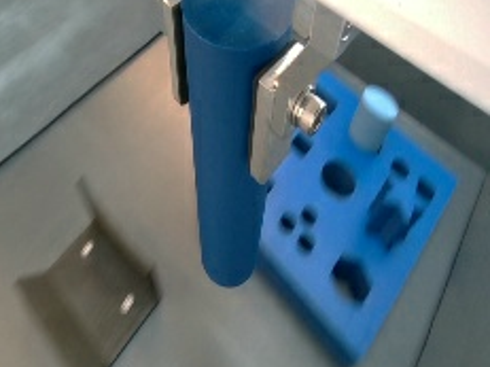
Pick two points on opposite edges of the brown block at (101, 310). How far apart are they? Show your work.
Real span ≈ 11.8 cm
Edge pixels: (57, 262), (128, 340)
Apparent span = √((128 - 57)² + (340 - 262)²) = 105 px
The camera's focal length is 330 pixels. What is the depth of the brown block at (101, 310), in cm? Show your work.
Depth = focal length · real span / apparent span = 330 · 11.8 / 105 = 37.1 cm
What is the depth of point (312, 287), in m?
0.35
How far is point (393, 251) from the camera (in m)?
0.37
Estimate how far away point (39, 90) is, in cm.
48.8
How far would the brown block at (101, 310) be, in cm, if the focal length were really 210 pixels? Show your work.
Depth = focal length · real span / apparent span = 210 · 11.8 / 105 = 23.6 cm
